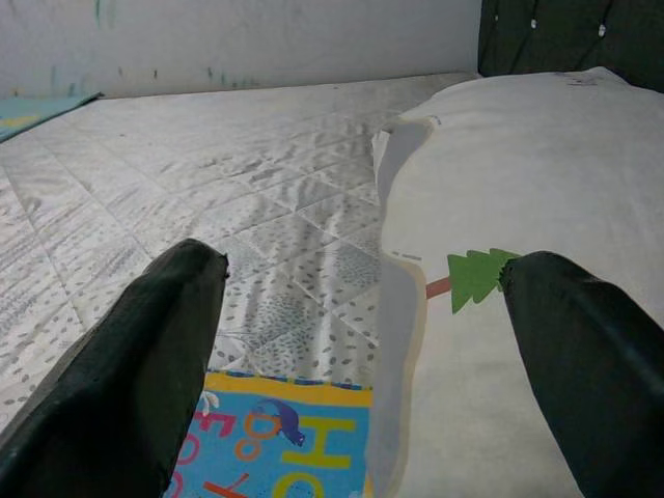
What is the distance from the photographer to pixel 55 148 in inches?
37.85

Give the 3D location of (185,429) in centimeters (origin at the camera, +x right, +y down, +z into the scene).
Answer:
(-2.8, 3.5, 7.9)

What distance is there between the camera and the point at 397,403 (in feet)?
0.755

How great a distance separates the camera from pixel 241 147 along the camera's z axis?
2.800ft

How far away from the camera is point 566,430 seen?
3.12 inches

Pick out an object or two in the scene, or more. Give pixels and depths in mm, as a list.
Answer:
- book (292, 441): 297 mm

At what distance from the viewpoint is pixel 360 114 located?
98.9 cm

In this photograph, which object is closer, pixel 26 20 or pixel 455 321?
pixel 455 321

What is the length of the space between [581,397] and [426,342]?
0.157 m

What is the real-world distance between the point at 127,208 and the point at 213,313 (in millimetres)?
636

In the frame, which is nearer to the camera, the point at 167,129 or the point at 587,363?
the point at 587,363

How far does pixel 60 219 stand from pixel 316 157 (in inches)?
16.75

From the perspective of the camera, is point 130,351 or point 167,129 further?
point 167,129

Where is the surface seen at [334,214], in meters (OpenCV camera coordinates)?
(-0.001, -0.042, 0.591)

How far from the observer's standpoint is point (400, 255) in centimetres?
30.2

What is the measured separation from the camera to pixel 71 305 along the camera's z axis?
44.9cm

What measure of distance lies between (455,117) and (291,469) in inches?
12.75

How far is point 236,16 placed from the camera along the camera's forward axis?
1.270 m
